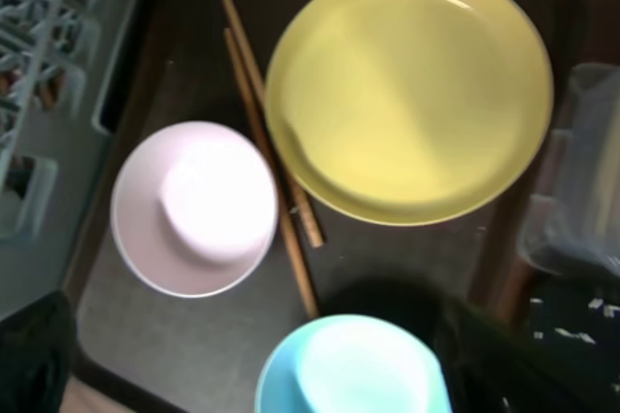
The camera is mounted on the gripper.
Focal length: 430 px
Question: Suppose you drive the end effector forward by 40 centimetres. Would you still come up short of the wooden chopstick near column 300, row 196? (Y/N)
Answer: N

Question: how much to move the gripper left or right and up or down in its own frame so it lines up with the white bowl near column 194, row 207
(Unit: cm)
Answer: Left 4.6 centimetres; down 9.4 centimetres

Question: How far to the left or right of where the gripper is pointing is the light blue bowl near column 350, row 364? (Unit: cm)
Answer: Right 6.8 centimetres

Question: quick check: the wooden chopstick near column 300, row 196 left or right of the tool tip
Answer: Right

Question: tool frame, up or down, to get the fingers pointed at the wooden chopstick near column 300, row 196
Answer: Down

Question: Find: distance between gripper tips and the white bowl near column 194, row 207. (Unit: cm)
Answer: Approx. 24.7 centimetres

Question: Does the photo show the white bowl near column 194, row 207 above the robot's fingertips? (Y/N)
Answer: Y

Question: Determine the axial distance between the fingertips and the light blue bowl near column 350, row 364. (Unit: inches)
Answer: Approx. 5.6 inches

